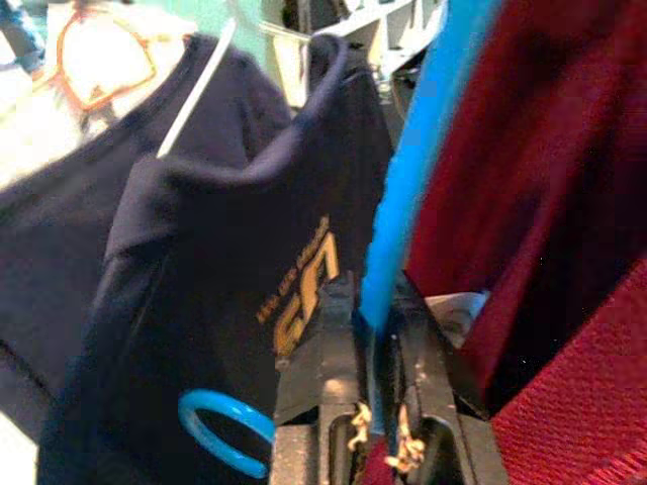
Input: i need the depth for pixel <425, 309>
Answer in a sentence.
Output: In this image, the depth of pixel <425, 309> is roughly 7.7 centimetres.
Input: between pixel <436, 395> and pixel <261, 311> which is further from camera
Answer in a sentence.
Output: Between pixel <436, 395> and pixel <261, 311>, the one lying at greater depth is pixel <261, 311>.
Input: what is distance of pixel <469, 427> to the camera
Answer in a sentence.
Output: From the viewpoint of this photo, pixel <469, 427> is 6.1 centimetres away.
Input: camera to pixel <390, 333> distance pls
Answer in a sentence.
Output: The camera sees pixel <390, 333> at a depth of 7.7 centimetres.
